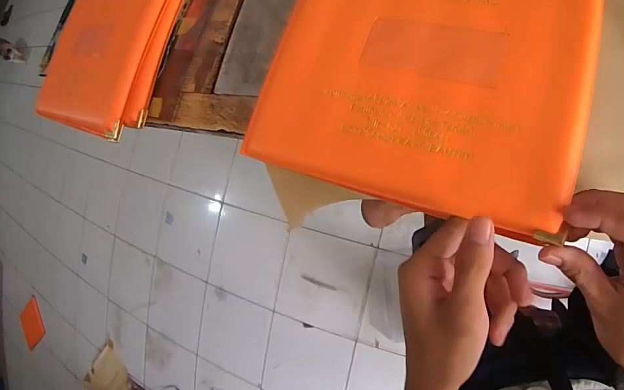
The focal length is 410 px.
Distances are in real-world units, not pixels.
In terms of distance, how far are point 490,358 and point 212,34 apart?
1.652 ft

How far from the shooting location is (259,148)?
1.026 feet

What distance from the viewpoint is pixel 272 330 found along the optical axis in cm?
127.4

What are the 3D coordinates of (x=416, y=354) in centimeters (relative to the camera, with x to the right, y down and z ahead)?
(6.0, 10.0, 23.2)

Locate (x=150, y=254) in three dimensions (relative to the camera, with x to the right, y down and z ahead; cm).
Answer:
(-66.6, 23.9, 153.8)

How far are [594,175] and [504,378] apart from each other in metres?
0.314

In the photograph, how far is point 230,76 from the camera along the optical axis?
1.176ft

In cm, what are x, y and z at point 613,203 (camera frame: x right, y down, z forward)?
(16.7, 0.7, 18.1)

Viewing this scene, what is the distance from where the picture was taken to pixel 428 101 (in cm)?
24.6

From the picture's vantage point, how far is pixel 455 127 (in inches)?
9.28

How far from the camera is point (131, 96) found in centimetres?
38.0

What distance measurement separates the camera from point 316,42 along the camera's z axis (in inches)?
11.75

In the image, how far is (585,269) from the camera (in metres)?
0.187

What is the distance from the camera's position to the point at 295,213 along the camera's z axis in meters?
1.291

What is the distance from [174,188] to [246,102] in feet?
4.067
